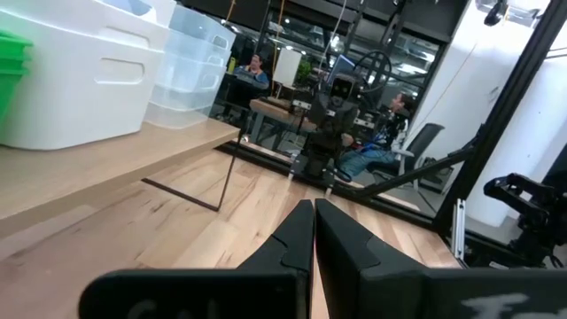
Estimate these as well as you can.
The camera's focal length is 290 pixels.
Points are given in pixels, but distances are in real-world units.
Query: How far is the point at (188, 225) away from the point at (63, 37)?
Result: ~302 mm
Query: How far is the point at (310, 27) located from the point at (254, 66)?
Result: ~841 mm
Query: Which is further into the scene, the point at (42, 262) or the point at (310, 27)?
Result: the point at (310, 27)
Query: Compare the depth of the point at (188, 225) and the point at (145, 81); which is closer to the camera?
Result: the point at (145, 81)
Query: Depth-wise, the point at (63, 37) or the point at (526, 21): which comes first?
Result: the point at (63, 37)
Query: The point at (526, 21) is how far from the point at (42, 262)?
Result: ~4556 mm
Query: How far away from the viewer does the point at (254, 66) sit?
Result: ~3311 mm
